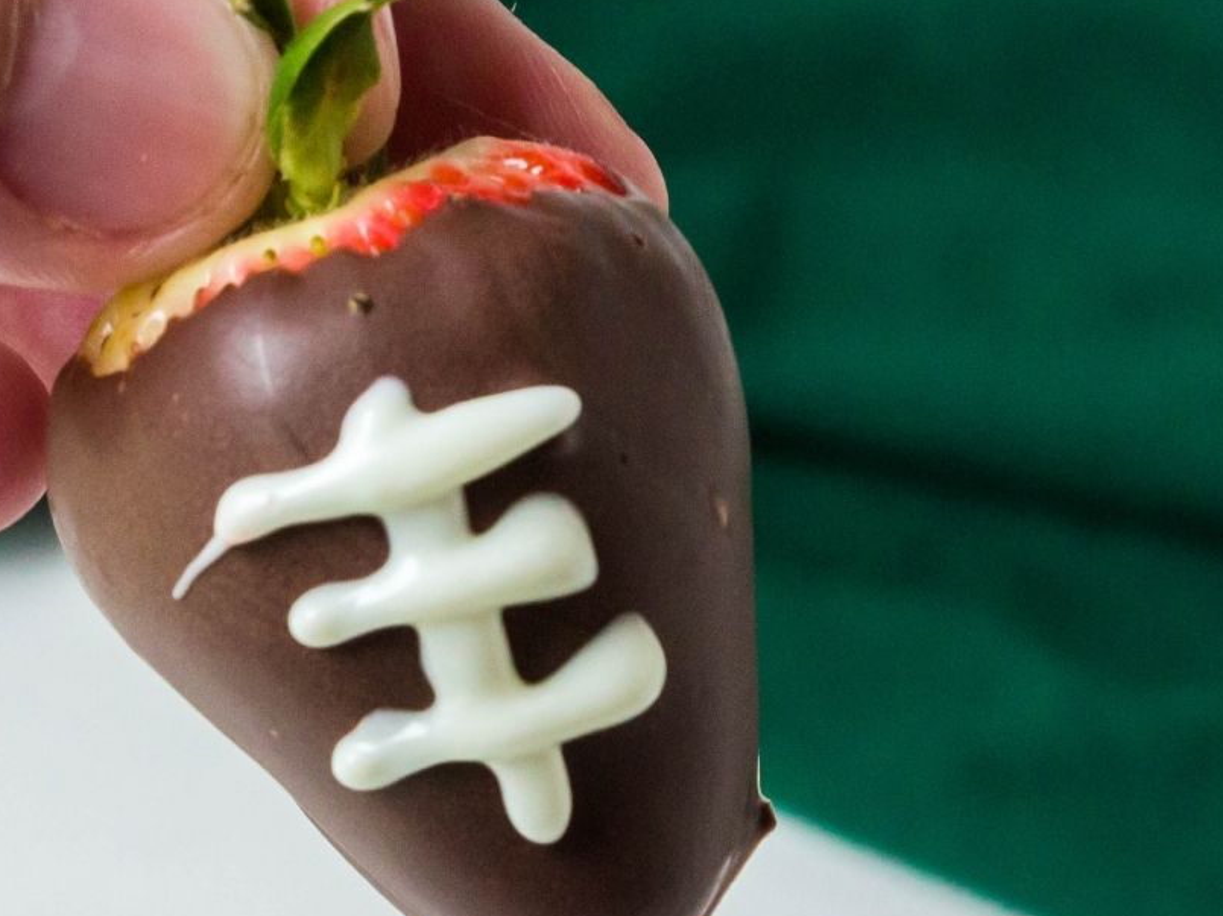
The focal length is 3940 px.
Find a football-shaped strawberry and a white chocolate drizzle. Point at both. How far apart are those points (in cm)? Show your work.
Football-shaped strawberry: pixel (442, 524), depth: about 20.0 cm
White chocolate drizzle: pixel (456, 594), depth: about 20.0 cm
Offset across the image: about 0.4 cm
Depth offset = 20.0 - 20.0 = 0.0 cm
Distance = sqrt(offset across the image^2 + depth offset^2) = sqrt(0.4^2 + 0.0^2) = 0.4 cm
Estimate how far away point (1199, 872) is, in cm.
36.1
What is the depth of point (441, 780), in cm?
20.6
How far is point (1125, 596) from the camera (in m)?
0.381
